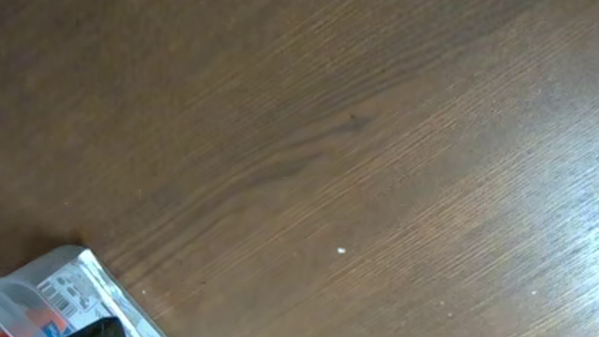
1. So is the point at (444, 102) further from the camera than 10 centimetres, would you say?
Yes
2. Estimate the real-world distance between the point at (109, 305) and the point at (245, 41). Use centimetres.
17.7 centimetres
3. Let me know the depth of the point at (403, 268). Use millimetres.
347 millimetres
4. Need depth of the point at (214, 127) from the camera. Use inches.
13.3 inches
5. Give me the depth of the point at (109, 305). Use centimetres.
33.5 centimetres
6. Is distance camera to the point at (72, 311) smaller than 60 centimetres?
Yes
